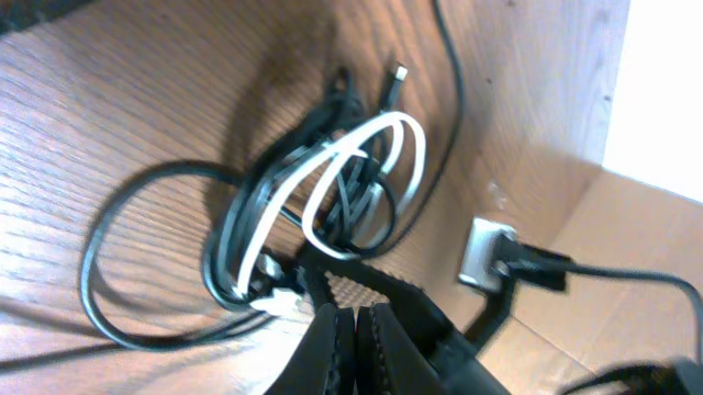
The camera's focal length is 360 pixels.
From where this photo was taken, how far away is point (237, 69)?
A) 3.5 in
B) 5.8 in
B
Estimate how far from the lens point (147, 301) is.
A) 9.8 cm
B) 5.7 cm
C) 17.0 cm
C
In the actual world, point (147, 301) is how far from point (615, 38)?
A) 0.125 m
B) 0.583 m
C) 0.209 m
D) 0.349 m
B
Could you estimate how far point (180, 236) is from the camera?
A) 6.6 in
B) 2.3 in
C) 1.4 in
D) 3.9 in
A
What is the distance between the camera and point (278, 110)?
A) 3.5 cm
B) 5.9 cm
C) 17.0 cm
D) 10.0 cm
C
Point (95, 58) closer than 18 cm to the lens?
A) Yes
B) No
A
